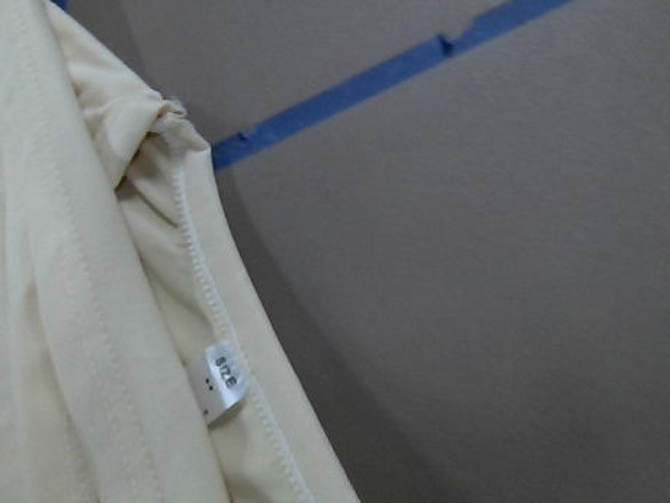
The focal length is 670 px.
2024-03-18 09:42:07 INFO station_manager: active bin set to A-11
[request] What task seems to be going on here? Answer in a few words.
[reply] Handling a garment
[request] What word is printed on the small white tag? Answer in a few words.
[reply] The word "SIZE"
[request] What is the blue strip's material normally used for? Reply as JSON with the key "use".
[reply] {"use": "masking or marking off areas on a surface"}
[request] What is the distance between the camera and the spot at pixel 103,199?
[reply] 214 mm.
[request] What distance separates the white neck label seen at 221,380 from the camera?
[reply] 195 mm.
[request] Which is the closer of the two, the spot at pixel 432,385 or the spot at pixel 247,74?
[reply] The spot at pixel 432,385.
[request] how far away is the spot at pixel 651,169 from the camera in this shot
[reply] 198 mm.
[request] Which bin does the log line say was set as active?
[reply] The active bin was set to A-11.
